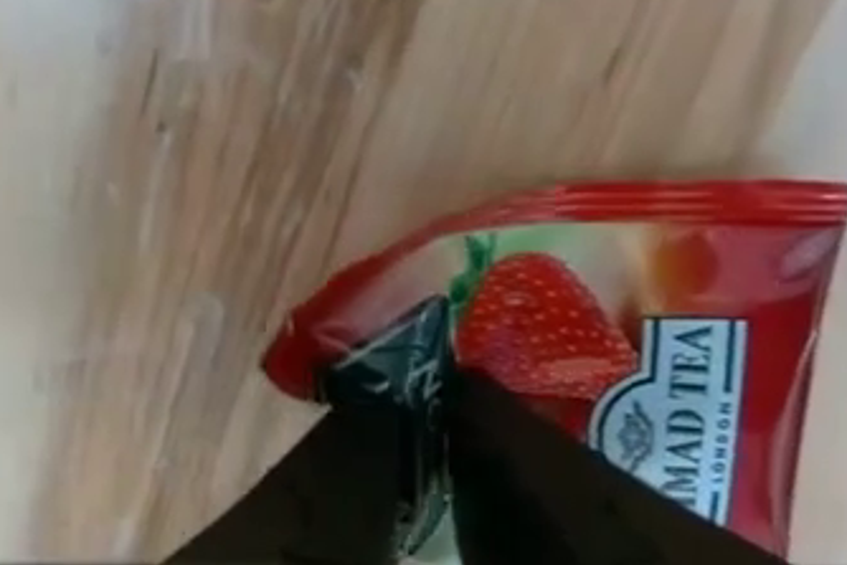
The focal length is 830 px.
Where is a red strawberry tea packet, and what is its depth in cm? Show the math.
Location: (627, 295)
Endpoints: (334, 278), (810, 369)
Apparent size = √((810 − 334)² + (369 − 278)²) = 485 px
True size ≈ 5.7 cm
Distance from the camera = focal length × true size ÷ apparent size = 830 × 5.7 ÷ 485 = 9.8 cm
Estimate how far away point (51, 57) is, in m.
0.085
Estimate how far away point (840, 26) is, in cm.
8.8
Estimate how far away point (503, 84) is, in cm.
8.9
